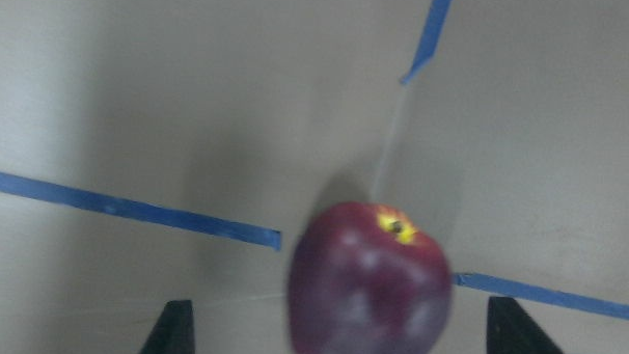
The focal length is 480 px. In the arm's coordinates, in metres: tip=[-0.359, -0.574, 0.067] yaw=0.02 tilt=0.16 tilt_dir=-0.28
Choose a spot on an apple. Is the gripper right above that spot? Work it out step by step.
Apple: at (370, 283)
Spot straight below the gripper: (299, 223)
Gap right in the image ≈ 0.021 m
Gap up in the image ≈ -0.008 m
Image right, in the arm's axes = (cos(yaw), sin(yaw)) = (cos(0.02), sin(0.02)) = (1.000, 0.020)
Image up, in the arm's axes = (-sin(yaw), cos(yaw)) = (-0.020, 1.000)
Move = gap right × image right + gap up × image up = 0.021 × (1.000, 0.020) + (-0.008) × (-0.020, 1.000) = (0.021, -0.008) m
Target = tip + move = (-0.359, -0.574) + (0.021, -0.008) = (-0.338, -0.582) m
Length of the move = √(0.021² + (-0.008)²) = 0.022 m
Lined up (within 0.02 m)? 0.022 ≥ 0.02, so no
